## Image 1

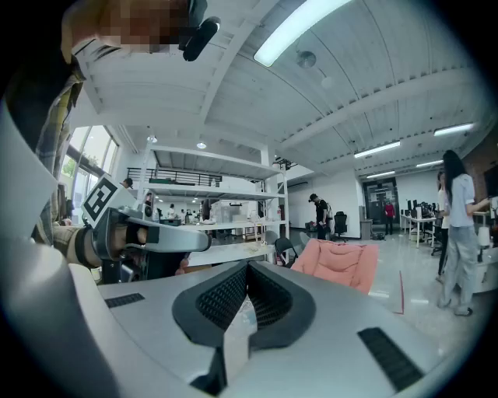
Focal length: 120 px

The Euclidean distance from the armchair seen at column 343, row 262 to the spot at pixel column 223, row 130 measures 8.3 feet.
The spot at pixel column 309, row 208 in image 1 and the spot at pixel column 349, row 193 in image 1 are 6.1 feet apart.
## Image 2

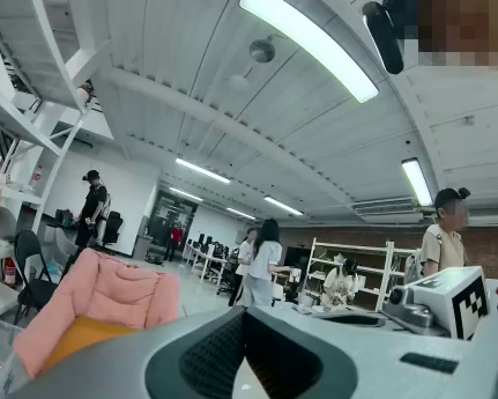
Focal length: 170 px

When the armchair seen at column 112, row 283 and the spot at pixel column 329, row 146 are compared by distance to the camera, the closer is the armchair seen at column 112, row 283.
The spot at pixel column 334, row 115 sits 6.4 feet from the camera.
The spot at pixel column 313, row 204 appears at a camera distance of 15.4 feet.
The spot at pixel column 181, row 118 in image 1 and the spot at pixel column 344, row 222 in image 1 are 18.9 feet apart.
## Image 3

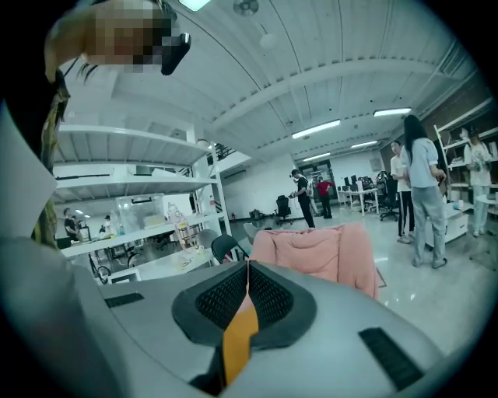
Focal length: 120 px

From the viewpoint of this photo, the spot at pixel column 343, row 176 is 15.7 feet away.
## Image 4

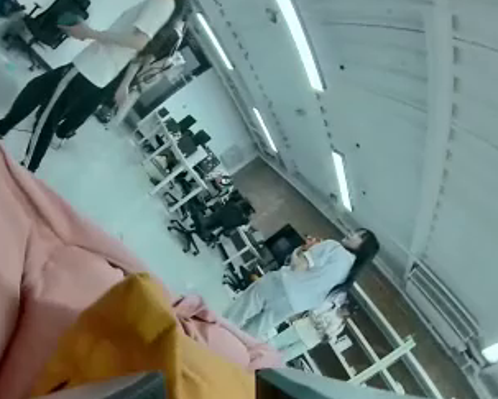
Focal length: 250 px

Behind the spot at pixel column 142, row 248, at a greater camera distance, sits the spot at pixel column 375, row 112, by 1.8 feet.
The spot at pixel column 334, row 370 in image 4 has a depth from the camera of 10.6 feet.
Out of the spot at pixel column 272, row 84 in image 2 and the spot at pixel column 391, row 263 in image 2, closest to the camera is the spot at pixel column 272, row 84 in image 2.
